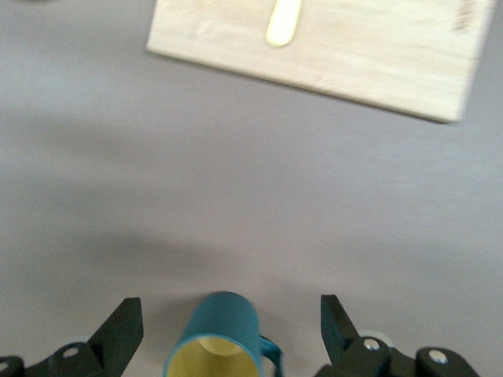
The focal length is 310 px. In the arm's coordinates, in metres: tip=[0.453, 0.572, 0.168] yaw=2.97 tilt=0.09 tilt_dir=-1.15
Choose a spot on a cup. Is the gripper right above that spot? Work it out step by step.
Cup: at (212, 330)
Spot straight below the gripper: (249, 238)
Error right in the picture ≈ -0.026 m
Error up in the picture ≈ -0.058 m
Picture right, in the arm's axes = (cos(yaw), sin(yaw)) = (cos(2.97), sin(2.97)) = (-0.985, 0.171)
Picture up, in the arm's axes = (-sin(yaw), cos(yaw)) = (-0.171, -0.985)
Move = error right · picture right + error up · picture up = -0.026 · (-0.985, 0.171) + (-0.058) · (-0.171, -0.985) = (0.036, 0.053) m
New position = tip + move = (0.453, 0.572) + (0.036, 0.053) = (0.489, 0.625) m
Distance to move = √(0.036² + 0.053²) = 0.064 m
Lined up (within 0.02 m)? 0.064 ≥ 0.02, so no
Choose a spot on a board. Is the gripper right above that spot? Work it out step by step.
Board: at (398, 55)
Spot straight below the gripper: (249, 238)
Error right in the picture ≈ 0.150 m
Error up in the picture ≈ 0.184 m
Picture right, in the arm's axes = (cos(yaw), sin(yaw)) = (cos(2.97), sin(2.97)) = (-0.985, 0.171)
Picture up, in the arm's axes = (-sin(yaw), cos(yaw)) = (-0.171, -0.985)
Move = error right · picture right + error up · picture up = 0.150 · (-0.985, 0.171) + 0.184 · (-0.171, -0.985) = (-0.179, -0.156) m
New position = tip + move = (0.453, 0.572) + (-0.179, -0.156) = (0.274, 0.416) m
Distance to move = √((-0.179)² + (-0.156)²) = 0.237 m
Lined up (within 0.02 m)? 0.237 ≥ 0.02, so no
